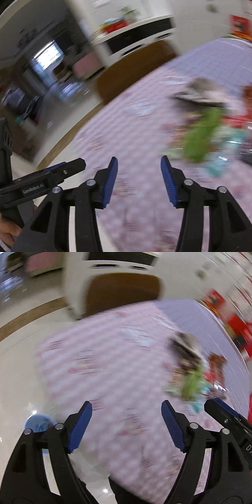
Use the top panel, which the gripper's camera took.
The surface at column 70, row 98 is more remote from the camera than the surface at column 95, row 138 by 87 inches.
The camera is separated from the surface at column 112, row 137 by 12 inches.
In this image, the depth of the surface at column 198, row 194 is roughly 2 inches.
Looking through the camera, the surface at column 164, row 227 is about 6 inches away.
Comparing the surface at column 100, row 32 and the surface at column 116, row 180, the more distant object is the surface at column 100, row 32.
